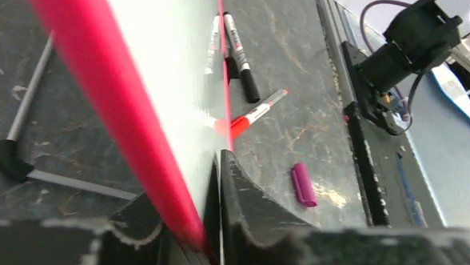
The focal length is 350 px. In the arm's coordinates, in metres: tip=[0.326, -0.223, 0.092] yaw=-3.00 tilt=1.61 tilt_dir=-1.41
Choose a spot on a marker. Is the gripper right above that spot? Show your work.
Marker: at (250, 89)
Going straight down, the gripper lands at: (134, 232)
Error right in the picture ≈ 0.102 m
Error up in the picture ≈ 0.175 m
Picture right, in the arm's axes = (cos(yaw), sin(yaw)) = (cos(-3.00), sin(-3.00)) = (-0.990, -0.141)
Picture up, in the arm's axes = (-sin(yaw), cos(yaw)) = (0.141, -0.990)
Move = error right · picture right + error up · picture up = 0.102 · (-0.990, -0.141) + 0.175 · (0.141, -0.990) = (-0.076, -0.188) m
Goal = tip + move = (0.326, -0.223) + (-0.076, -0.188) = (0.250, -0.411) m
Distance to move = √((-0.076)² + (-0.188)²) = 0.203 m
Lined up (within 0.02 m)? 0.203 ≥ 0.02, so no
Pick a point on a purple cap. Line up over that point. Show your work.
Purple cap: at (300, 170)
Going straight down, the gripper lands at: (134, 232)
Error right in the picture ≈ 0.151 m
Error up in the picture ≈ 0.093 m
Picture right, in the arm's axes = (cos(yaw), sin(yaw)) = (cos(-3.00), sin(-3.00)) = (-0.990, -0.141)
Picture up, in the arm's axes = (-sin(yaw), cos(yaw)) = (0.141, -0.990)
Move = error right · picture right + error up · picture up = 0.151 · (-0.990, -0.141) + 0.093 · (0.141, -0.990) = (-0.136, -0.113) m
Goal = tip + move = (0.326, -0.223) + (-0.136, -0.113) = (0.190, -0.336) m
Distance to move = √((-0.136)² + (-0.113)²) = 0.177 m
Lined up before the move (within 0.02 m)? 0.177 ≥ 0.02, so no
